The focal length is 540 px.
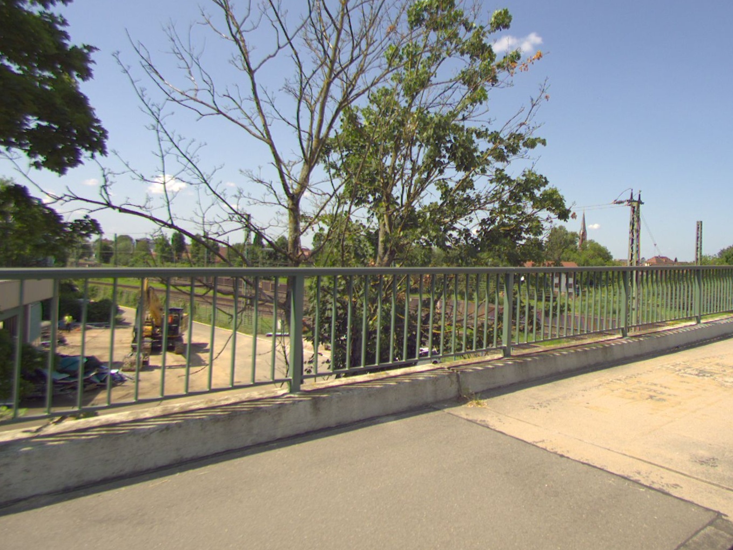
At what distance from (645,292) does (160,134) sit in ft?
22.1

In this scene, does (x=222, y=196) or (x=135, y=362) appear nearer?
(x=222, y=196)

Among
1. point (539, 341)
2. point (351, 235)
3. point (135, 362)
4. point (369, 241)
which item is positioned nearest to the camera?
point (351, 235)

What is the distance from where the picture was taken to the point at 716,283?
8.79m

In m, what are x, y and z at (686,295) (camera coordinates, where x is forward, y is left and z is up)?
(8.07, -5.06, -0.32)

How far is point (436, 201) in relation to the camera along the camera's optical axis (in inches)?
378

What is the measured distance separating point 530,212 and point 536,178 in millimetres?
2088

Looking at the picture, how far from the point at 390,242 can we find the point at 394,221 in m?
0.34

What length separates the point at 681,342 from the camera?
7.52m

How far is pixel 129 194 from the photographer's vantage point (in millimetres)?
8417

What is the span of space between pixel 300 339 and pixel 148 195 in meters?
3.20

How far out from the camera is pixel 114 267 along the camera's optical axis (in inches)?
132

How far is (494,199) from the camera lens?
31.2 feet

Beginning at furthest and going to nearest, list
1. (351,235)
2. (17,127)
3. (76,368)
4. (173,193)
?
(76,368)
(351,235)
(173,193)
(17,127)

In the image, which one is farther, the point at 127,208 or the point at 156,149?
the point at 127,208

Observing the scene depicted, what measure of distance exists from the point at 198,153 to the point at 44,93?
1.66m

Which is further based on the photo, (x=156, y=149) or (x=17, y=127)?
(x=156, y=149)

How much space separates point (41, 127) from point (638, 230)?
32.9m

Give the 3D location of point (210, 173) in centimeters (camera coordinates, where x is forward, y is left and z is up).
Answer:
(721, 203, 128)

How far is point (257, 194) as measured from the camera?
325 inches

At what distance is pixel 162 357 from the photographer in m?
42.7

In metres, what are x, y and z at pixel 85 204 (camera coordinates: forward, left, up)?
(7.86, 3.90, 0.96)

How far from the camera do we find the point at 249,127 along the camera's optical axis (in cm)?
866
